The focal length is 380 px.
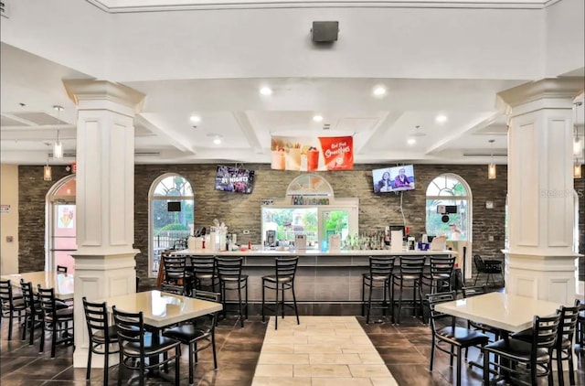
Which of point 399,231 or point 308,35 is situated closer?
point 308,35

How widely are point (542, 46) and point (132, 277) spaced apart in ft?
16.9

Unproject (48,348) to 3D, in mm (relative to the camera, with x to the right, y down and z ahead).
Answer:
(-3154, 2006, 4883)

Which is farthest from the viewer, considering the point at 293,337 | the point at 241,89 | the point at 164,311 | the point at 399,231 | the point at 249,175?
the point at 249,175

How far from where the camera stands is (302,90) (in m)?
4.30

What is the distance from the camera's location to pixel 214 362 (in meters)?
4.27

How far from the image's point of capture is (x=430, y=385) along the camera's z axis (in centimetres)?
382

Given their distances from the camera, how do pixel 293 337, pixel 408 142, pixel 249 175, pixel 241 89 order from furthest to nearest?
pixel 249 175 → pixel 408 142 → pixel 293 337 → pixel 241 89

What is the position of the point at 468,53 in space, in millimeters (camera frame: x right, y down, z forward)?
(1829, -1449, 3920)

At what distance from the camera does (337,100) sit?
456 cm

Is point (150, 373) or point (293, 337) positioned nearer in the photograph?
point (150, 373)

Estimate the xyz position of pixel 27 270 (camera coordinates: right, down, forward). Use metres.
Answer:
(-6.98, 2.04, 9.95)

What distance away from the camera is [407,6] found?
390 cm

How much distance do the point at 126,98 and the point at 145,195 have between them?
20.2 feet

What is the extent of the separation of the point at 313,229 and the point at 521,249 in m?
6.04

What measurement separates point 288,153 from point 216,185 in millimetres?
3260

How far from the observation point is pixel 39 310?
515cm

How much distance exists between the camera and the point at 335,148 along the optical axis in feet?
23.1

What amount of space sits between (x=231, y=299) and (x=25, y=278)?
3.24 metres

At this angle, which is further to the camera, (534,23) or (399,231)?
(399,231)

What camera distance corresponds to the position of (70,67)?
3.67 metres

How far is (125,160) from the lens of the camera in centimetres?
430

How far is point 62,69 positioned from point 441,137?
266 inches
